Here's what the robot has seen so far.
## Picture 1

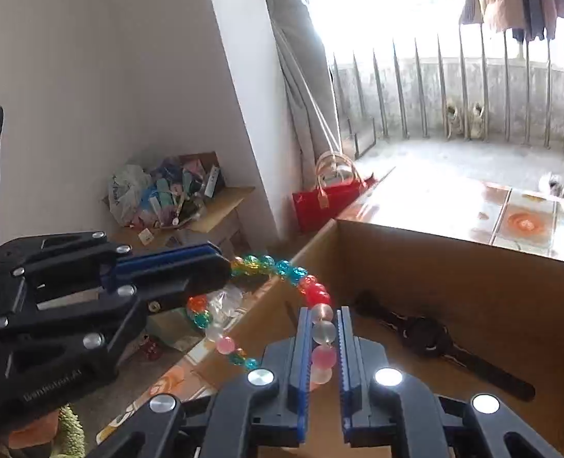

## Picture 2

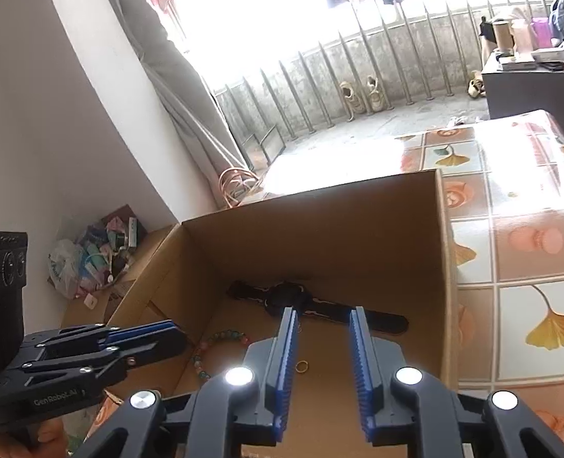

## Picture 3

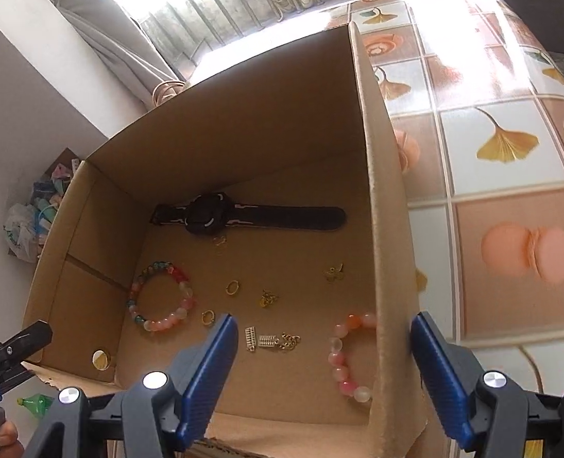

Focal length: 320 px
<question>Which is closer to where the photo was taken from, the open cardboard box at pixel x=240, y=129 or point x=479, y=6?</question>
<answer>The open cardboard box at pixel x=240, y=129 is nearer.</answer>
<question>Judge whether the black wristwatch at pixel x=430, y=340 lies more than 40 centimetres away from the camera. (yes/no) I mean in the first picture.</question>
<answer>no</answer>
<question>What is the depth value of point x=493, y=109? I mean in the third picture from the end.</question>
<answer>Somewhere near 153.6 centimetres.</answer>
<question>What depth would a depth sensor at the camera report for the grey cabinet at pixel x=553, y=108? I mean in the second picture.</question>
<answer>It's 71.8 centimetres away.</answer>
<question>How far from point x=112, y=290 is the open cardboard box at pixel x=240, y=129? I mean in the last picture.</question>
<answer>I'd say 21.1 centimetres.</answer>
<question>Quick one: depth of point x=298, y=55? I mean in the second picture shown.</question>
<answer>Looks like 180.0 centimetres.</answer>
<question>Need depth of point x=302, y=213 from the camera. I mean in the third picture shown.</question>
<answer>24.3 centimetres.</answer>
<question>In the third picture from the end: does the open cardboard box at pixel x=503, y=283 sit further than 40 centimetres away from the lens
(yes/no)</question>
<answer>no</answer>
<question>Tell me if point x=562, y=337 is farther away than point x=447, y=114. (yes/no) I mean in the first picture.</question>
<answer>no</answer>
